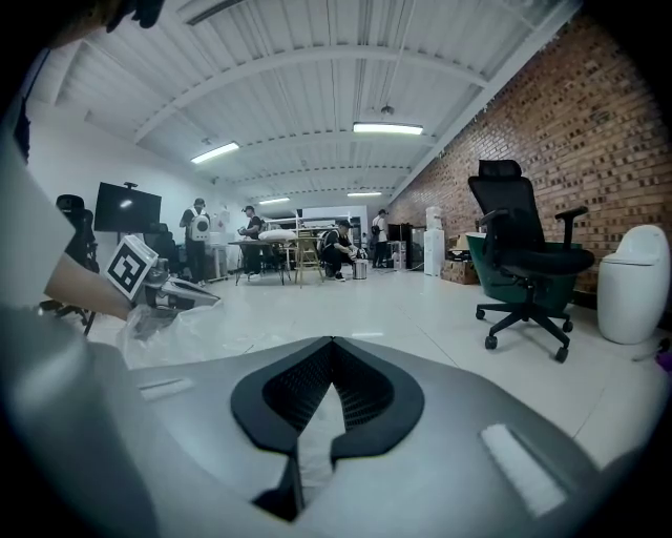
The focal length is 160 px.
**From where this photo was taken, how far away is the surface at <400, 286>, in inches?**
about 79.3 in

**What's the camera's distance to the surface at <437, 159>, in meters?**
about 2.528 m

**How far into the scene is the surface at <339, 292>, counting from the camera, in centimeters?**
about 187.9 cm

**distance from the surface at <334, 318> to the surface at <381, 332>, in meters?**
about 0.369 m

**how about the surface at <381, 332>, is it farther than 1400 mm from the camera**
nope

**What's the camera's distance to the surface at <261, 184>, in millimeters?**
about 4504 mm

